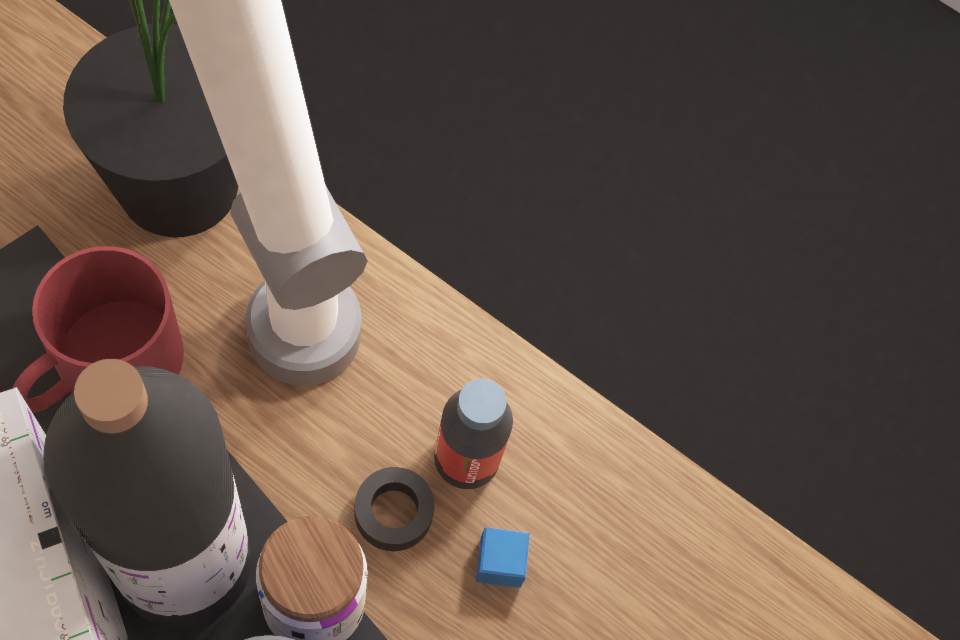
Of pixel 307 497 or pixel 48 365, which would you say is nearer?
pixel 48 365

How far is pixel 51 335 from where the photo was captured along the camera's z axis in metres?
0.877

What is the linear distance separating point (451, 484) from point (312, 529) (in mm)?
149

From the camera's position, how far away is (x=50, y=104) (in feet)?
3.273

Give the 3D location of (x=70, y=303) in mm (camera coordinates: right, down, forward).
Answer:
(-283, -11, 895)

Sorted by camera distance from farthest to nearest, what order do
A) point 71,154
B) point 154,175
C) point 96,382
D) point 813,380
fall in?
point 813,380
point 71,154
point 154,175
point 96,382

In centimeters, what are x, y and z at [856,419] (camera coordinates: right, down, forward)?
(54.5, 14.4, 187.3)

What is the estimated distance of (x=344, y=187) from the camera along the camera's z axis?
1.951 meters

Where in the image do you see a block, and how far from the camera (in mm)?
[502,557], 852 mm

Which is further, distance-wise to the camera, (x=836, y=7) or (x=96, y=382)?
(x=836, y=7)

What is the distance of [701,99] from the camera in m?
2.083

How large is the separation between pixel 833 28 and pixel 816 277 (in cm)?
47.8

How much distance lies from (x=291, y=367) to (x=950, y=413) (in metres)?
1.296

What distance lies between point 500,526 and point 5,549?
0.349 metres

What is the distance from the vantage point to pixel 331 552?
0.771 meters

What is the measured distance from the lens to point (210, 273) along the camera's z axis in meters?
0.951

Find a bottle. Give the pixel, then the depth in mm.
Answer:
[473, 434], 821 mm

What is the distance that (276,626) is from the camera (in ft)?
2.623

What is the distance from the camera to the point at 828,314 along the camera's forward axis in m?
1.941
